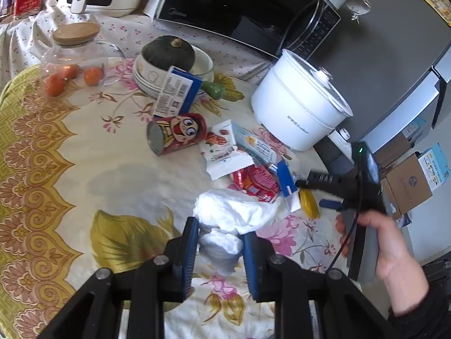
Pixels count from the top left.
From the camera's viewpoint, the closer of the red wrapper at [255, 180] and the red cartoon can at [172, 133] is the red cartoon can.
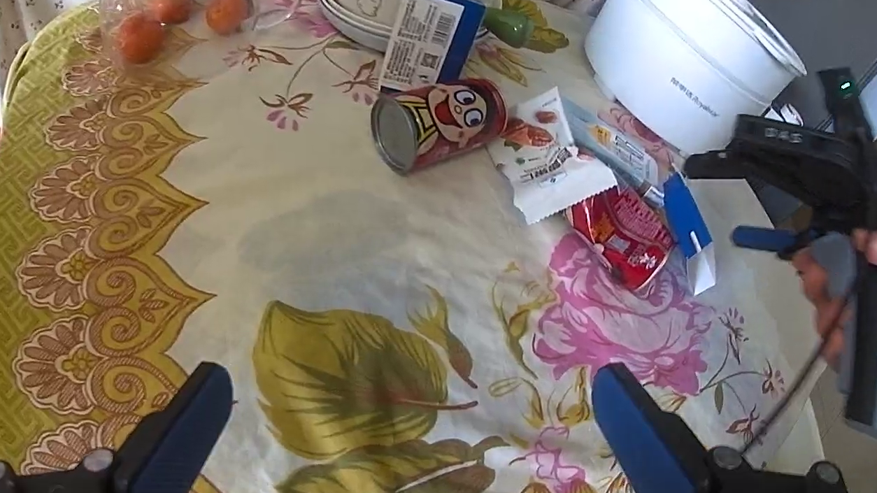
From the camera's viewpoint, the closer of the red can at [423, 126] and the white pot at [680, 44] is the red can.
